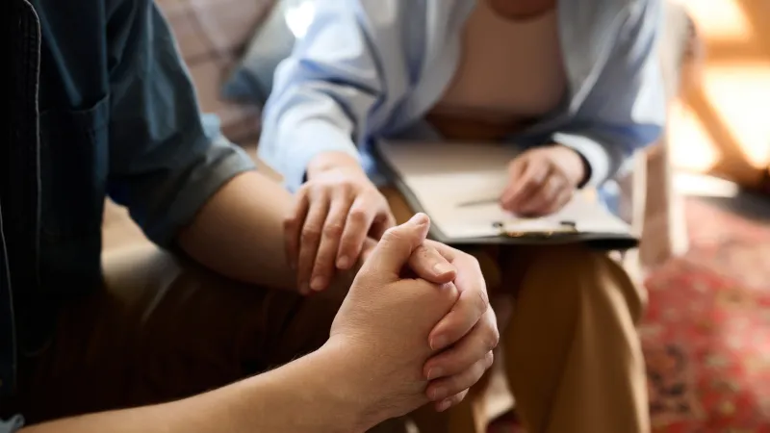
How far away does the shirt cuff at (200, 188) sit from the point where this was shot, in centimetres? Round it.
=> 118 cm
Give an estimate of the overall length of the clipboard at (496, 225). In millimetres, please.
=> 309 mm
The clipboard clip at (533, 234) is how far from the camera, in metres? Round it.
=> 1.19 m
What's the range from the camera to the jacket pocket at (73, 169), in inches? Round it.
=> 44 in
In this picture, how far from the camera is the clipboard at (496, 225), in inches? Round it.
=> 47 in
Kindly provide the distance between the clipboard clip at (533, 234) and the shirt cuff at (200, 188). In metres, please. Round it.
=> 0.35 m
